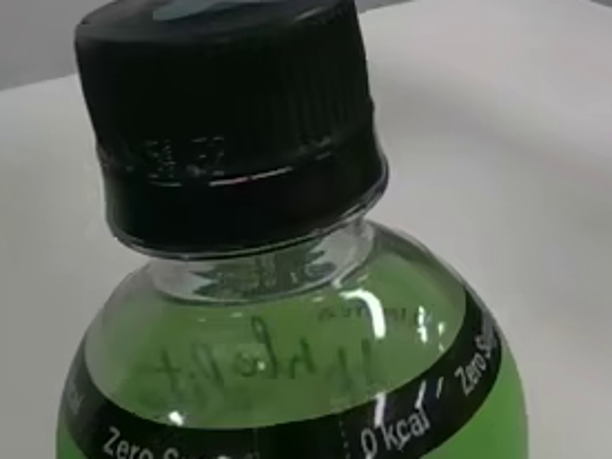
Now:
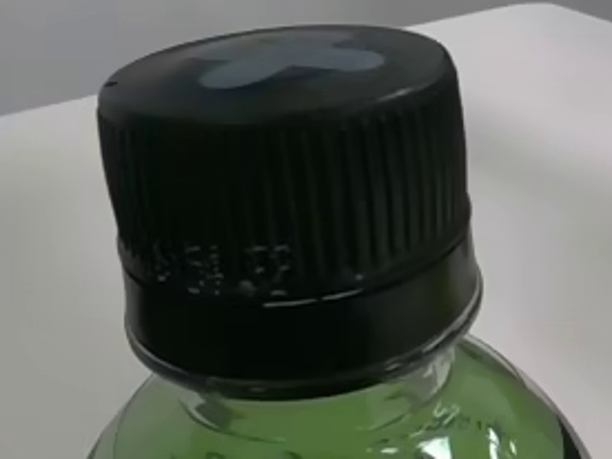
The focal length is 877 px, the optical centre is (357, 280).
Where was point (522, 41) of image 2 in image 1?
[503, 19]
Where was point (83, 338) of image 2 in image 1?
[77, 302]
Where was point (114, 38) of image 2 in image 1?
hidden
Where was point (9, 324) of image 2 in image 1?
[6, 290]
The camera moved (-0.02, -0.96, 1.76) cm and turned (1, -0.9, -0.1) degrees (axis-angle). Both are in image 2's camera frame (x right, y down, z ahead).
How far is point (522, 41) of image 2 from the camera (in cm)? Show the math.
In image 1: (503, 19)
Lens distortion: small
Corrected for the turn = (503, 19) rotated by (-1, 0.9, 0.1) degrees = (517, 35)
Parallax in y = 35 - 41 = -6 px, too small to triangulate
Estimated depth ≈ 81.4 cm
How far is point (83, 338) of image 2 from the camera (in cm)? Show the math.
In image 1: (77, 302)
Lens distortion: small
Corrected for the turn = (77, 302) rotated by (-1, 0.9, 0.1) degrees = (92, 317)
Parallax in y = 317 - 338 = -21 px
Pixels from centre = 317 - 280 = 37 px
Depth = (focal length · move down - pixels from centre · move ahead) / parallax = (877 · (-0.96) - 37 · 1.76) / (-21) = (-841.92 - 65.12) / (-21) = -907.04 / (-21) = 43.2 cm
